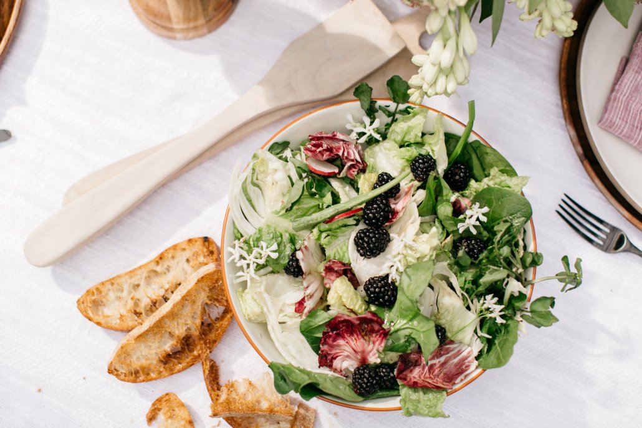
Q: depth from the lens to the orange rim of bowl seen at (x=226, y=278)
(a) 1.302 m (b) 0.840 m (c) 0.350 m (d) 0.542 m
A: d
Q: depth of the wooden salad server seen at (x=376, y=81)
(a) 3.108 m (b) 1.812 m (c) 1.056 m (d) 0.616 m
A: d
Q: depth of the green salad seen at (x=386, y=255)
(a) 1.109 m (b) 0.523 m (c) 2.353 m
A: b
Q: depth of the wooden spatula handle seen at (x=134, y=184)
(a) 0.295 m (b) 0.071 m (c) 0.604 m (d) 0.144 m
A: c
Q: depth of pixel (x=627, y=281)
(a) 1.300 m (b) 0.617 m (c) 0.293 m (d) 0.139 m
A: b
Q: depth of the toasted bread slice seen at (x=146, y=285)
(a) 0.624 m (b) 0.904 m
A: a
